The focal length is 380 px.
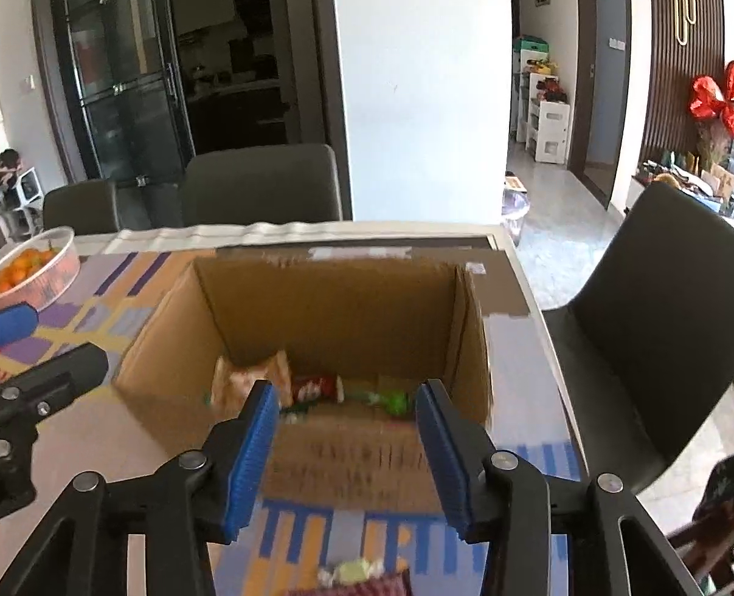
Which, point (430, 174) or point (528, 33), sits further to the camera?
point (528, 33)

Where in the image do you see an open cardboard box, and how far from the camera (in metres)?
(335, 308), 0.321 metres

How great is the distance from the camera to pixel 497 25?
97.1cm

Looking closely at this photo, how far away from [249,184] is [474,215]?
0.978 metres

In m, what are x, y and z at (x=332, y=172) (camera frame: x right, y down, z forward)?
(-0.069, -0.259, 0.746)

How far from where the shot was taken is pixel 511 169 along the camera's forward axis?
9.838 ft

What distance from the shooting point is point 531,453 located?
0.998 ft

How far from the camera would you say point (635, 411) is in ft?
1.815

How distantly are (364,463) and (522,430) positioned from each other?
0.656ft

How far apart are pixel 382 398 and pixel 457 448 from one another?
27.3 centimetres

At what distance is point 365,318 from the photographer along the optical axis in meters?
0.324

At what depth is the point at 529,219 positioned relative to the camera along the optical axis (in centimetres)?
226.5

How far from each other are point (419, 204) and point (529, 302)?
103.9 cm

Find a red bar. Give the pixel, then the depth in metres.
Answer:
(315, 387), 0.350 metres

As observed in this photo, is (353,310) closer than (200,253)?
Yes

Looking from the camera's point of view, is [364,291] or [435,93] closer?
[364,291]

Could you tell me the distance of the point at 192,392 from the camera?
299 mm

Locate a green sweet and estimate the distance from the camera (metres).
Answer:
(391, 402), 0.341 metres

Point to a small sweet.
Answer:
[351,572]

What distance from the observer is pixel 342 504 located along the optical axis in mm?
263

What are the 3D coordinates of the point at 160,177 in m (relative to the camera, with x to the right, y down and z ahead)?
(-1.044, -0.609, 1.625)
